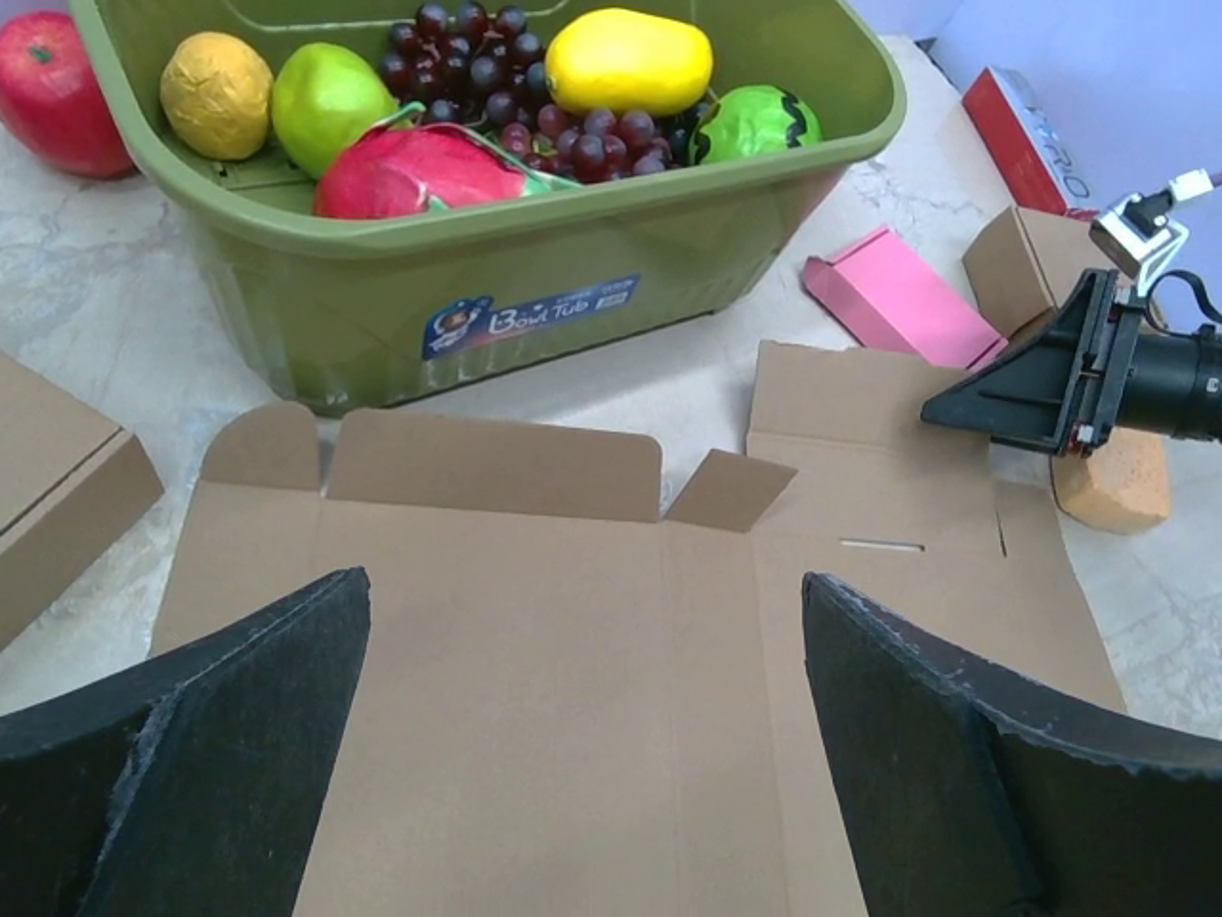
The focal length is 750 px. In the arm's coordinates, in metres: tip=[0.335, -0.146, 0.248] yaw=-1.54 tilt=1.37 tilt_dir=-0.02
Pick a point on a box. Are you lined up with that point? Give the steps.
Box: at (583, 734)
Spot straight below the gripper: (476, 761)
Offset right in the image ~ 0.050 m
Offset up in the image ~ 0.014 m
Image right, in the arm's axes = (cos(yaw), sin(yaw)) = (cos(-1.54), sin(-1.54)) = (0.031, -1.000)
Image up, in the arm's axes = (-sin(yaw), cos(yaw)) = (1.000, 0.031)
Move = offset right * image right + offset up * image up = 0.050 * (0.031, -1.000) + 0.014 * (1.000, 0.031) = (0.016, -0.050) m
New position = tip + move = (0.335, -0.146) + (0.016, -0.050) = (0.351, -0.196) m
Length of the move = sqrt(0.016**2 + (-0.050)**2) = 0.052 m
Lined up (within 0.02 m)? 0.052 >= 0.02, so no
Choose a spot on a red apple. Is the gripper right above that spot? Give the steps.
Red apple: at (52, 106)
Spot straight below the gripper: (476, 761)
Offset right in the image ~ -0.251 m
Offset up in the image ~ 0.296 m
Image right, in the arm's axes = (cos(yaw), sin(yaw)) = (cos(-1.54), sin(-1.54)) = (0.031, -1.000)
Image up, in the arm's axes = (-sin(yaw), cos(yaw)) = (1.000, 0.031)
Move = offset right * image right + offset up * image up = -0.251 * (0.031, -1.000) + 0.296 * (1.000, 0.031) = (0.288, 0.260) m
New position = tip + move = (0.335, -0.146) + (0.288, 0.260) = (0.623, 0.114) m
Length of the move = sqrt(0.288**2 + 0.260**2) = 0.388 m
Lined up (within 0.02 m)? 0.388 >= 0.02, so no
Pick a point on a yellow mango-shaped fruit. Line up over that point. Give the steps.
Yellow mango-shaped fruit: at (617, 58)
Spot straight below the gripper: (476, 761)
Offset right in the image ~ 0.035 m
Offset up in the image ~ 0.369 m
Image right, in the arm's axes = (cos(yaw), sin(yaw)) = (cos(-1.54), sin(-1.54)) = (0.031, -1.000)
Image up, in the arm's axes = (-sin(yaw), cos(yaw)) = (1.000, 0.031)
Move = offset right * image right + offset up * image up = 0.035 * (0.031, -1.000) + 0.369 * (1.000, 0.031) = (0.370, -0.024) m
New position = tip + move = (0.335, -0.146) + (0.370, -0.024) = (0.705, -0.170) m
Length of the move = sqrt(0.370**2 + (-0.024)**2) = 0.371 m
Already lined up (within 0.02 m)? 0.371 >= 0.02, so no
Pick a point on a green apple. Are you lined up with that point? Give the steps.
Green apple: at (329, 96)
Spot straight below the gripper: (476, 761)
Offset right in the image ~ -0.116 m
Offset up in the image ~ 0.311 m
Image right, in the arm's axes = (cos(yaw), sin(yaw)) = (cos(-1.54), sin(-1.54)) = (0.031, -1.000)
Image up, in the arm's axes = (-sin(yaw), cos(yaw)) = (1.000, 0.031)
Move = offset right * image right + offset up * image up = -0.116 * (0.031, -1.000) + 0.311 * (1.000, 0.031) = (0.307, 0.126) m
New position = tip + move = (0.335, -0.146) + (0.307, 0.126) = (0.642, -0.020) m
Length of the move = sqrt(0.307**2 + 0.126**2) = 0.332 m
Lined up (within 0.02 m)? 0.332 >= 0.02, so no
